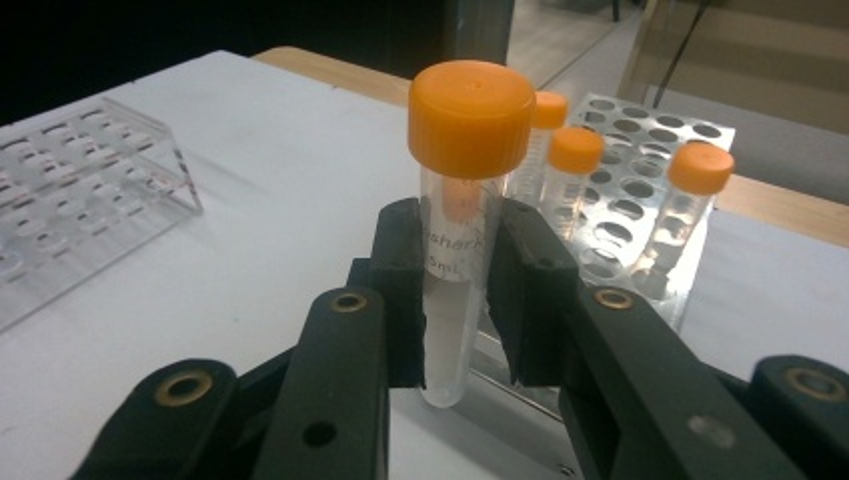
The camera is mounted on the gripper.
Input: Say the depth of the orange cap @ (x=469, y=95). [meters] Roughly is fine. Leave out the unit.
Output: 0.06
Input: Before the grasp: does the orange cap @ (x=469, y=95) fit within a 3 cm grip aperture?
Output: Yes.
